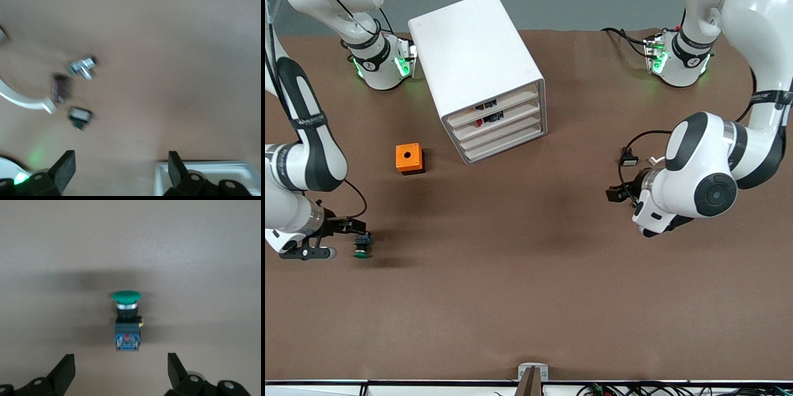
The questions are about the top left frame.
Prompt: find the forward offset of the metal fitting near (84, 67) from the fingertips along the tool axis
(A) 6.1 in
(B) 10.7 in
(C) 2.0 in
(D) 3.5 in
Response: (A)

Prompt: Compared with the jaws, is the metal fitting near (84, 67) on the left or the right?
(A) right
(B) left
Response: (B)

